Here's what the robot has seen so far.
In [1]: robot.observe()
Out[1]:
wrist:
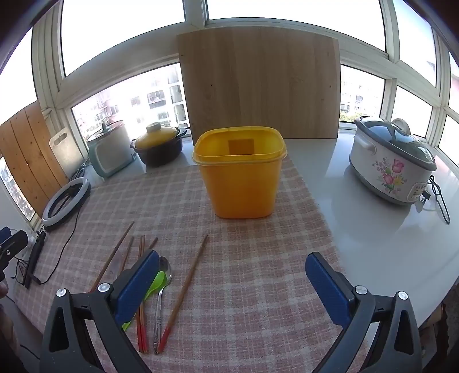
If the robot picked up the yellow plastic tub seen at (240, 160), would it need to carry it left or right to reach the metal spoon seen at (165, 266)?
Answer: left
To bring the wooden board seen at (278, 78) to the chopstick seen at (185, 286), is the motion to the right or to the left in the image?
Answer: left
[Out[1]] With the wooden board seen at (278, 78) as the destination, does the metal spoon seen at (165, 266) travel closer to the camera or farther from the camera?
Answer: farther
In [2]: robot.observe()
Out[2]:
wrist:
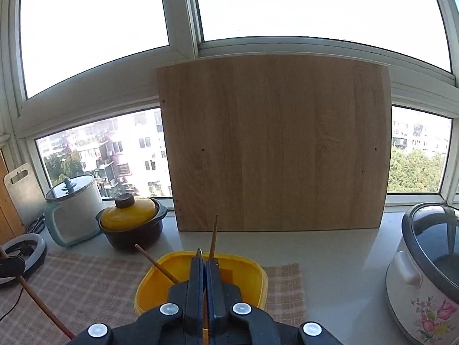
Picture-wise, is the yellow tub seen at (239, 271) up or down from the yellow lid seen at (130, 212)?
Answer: down
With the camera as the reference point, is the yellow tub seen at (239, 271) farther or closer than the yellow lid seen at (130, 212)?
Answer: closer
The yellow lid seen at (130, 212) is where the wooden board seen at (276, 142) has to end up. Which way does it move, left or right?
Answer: left
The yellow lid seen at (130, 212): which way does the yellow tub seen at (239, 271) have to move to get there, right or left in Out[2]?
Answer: left
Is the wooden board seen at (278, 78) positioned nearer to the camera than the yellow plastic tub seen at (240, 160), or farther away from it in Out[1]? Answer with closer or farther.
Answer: farther
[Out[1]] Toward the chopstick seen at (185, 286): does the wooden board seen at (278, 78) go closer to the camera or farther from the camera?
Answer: closer
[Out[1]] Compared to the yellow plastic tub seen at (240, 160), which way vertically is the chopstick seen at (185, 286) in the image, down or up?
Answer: down
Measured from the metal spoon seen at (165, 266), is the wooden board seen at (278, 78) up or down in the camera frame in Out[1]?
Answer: up
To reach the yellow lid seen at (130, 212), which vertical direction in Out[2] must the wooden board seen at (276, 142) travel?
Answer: down
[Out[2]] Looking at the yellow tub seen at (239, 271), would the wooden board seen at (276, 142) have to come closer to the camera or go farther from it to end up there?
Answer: closer
